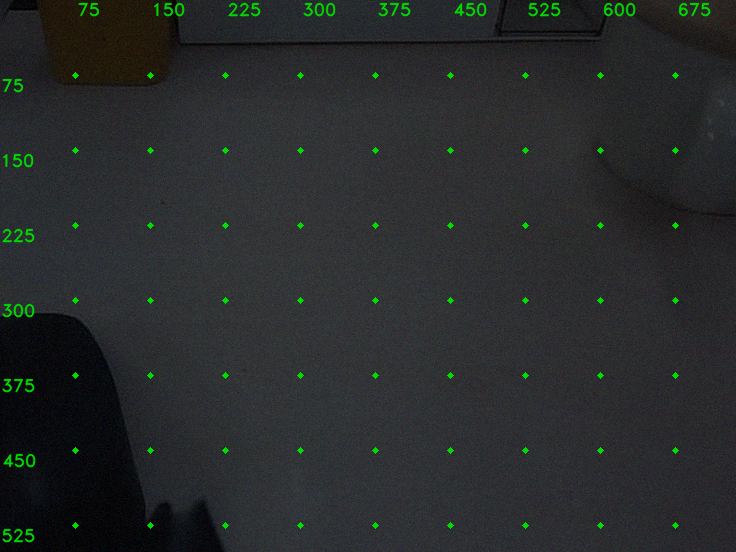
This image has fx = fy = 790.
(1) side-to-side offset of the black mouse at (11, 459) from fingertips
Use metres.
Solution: 0.054 metres left.
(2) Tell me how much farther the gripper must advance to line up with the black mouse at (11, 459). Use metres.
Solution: 0.073 metres.
